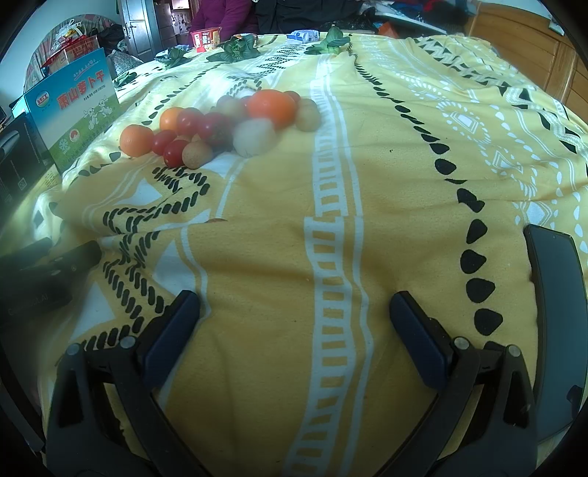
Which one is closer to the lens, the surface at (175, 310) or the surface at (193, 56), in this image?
surface at (175, 310)
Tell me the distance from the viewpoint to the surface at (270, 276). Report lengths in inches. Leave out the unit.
3.9
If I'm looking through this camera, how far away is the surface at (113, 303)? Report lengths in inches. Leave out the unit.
3.5
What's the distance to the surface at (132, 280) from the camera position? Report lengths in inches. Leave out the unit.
4.0
